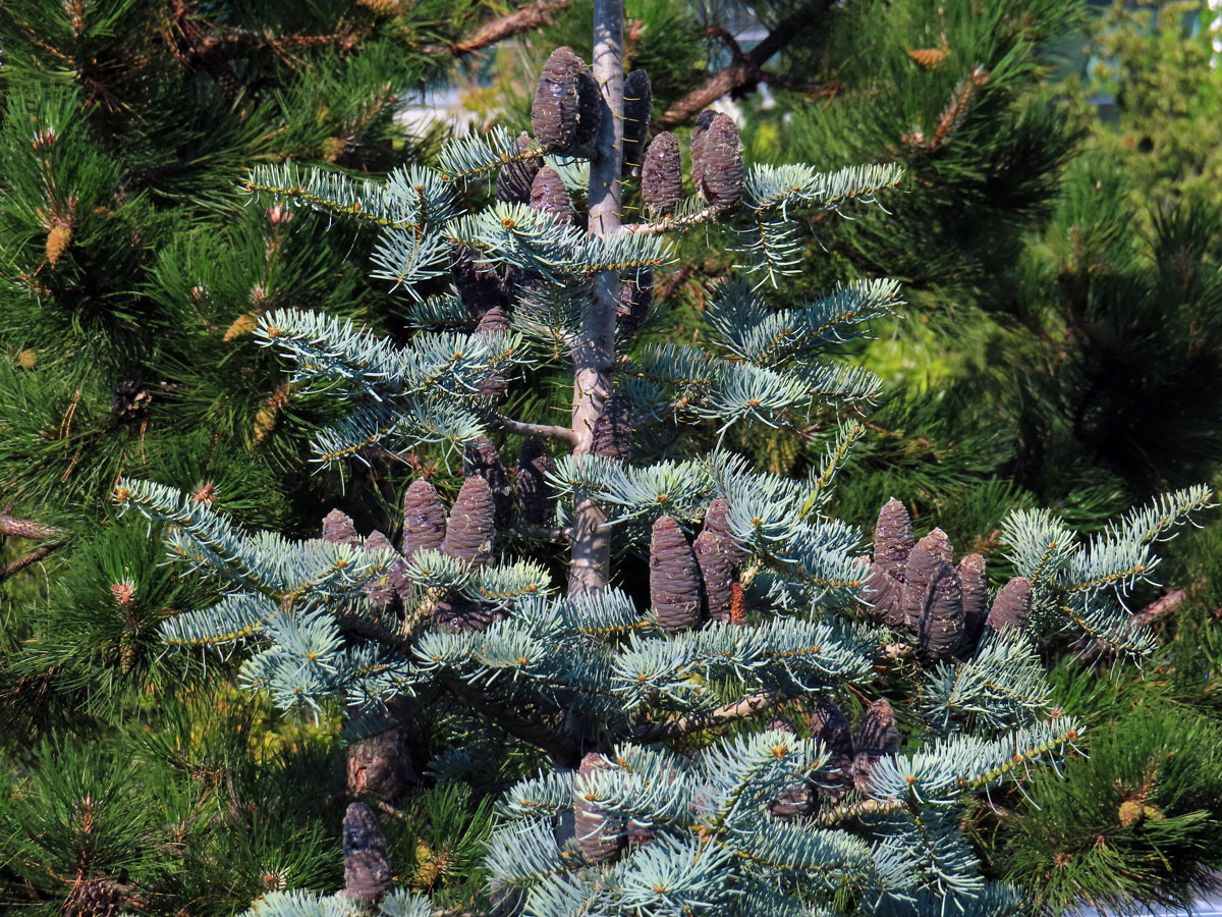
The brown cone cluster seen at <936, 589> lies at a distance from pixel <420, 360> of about 0.46 m.
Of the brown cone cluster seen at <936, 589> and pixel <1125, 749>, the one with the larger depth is pixel <1125, 749>.
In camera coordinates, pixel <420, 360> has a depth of 1.46 m.
